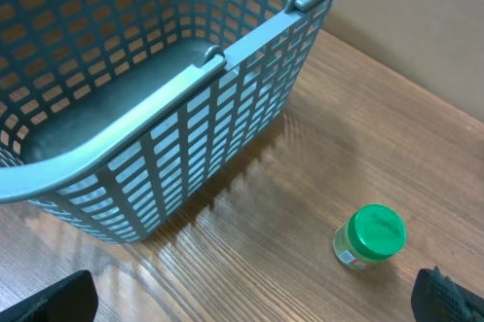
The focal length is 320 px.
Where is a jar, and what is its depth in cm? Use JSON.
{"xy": [370, 237], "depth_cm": 37.5}
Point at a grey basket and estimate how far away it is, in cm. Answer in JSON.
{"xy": [111, 95], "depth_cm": 50.9}
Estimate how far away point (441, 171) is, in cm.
54.2
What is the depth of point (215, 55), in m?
0.209
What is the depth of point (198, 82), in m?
0.201
